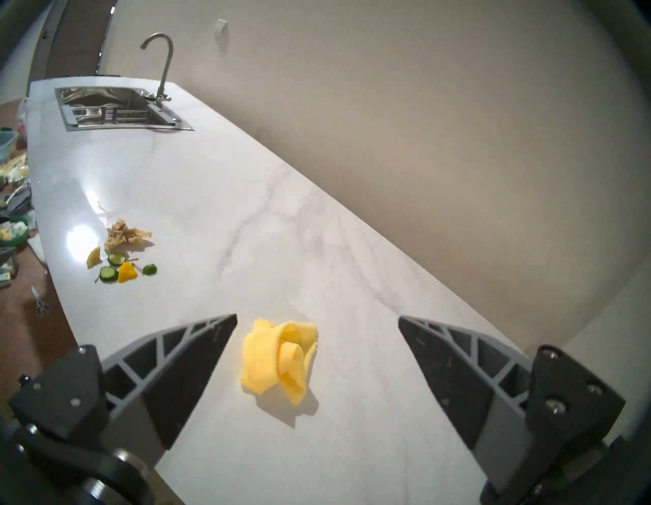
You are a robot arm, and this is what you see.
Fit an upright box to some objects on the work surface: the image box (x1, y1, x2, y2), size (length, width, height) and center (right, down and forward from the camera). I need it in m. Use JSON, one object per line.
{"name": "yellow cloth", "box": [241, 319, 318, 405], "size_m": [0.114, 0.110, 0.063], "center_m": [-0.060, 0.142, 0.347]}
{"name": "crumpled brown food scrap", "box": [104, 218, 152, 252], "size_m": [0.073, 0.039, 0.026], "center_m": [-0.342, -0.031, 0.381]}

